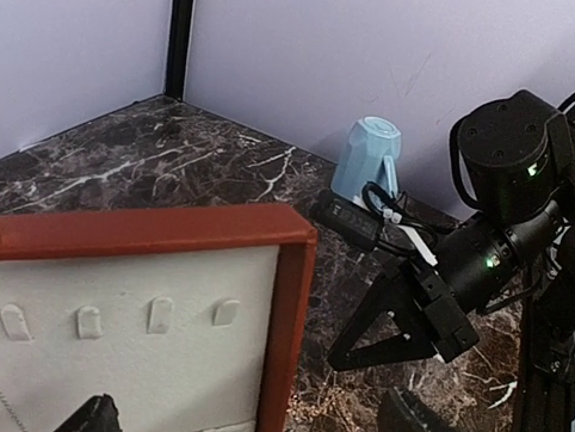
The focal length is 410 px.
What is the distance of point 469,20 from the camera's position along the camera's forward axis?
52.4 cm

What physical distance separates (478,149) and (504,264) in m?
0.09

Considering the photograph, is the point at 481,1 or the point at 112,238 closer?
the point at 112,238

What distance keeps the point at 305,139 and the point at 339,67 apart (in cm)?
15.2

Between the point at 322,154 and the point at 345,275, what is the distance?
344mm

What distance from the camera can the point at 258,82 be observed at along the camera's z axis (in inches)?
29.21

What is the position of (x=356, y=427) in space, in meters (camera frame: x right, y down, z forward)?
(0.060, 0.173, 0.304)

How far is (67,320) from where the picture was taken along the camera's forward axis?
127 millimetres

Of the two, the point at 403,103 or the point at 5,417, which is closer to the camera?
the point at 5,417

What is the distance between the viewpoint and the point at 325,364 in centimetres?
35.0

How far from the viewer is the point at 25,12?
43.9 centimetres

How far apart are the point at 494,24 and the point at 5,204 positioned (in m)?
0.71

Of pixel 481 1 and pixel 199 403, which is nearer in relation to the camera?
pixel 199 403

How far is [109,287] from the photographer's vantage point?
12.8cm

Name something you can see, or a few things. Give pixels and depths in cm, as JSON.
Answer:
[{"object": "open cream-lined reddish-brown box", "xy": [109, 232], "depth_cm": 11.1}]

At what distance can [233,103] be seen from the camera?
789mm

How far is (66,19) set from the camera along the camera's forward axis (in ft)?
1.67

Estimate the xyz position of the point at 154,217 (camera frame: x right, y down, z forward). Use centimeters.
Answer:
(-4.2, 0.1, 12.4)
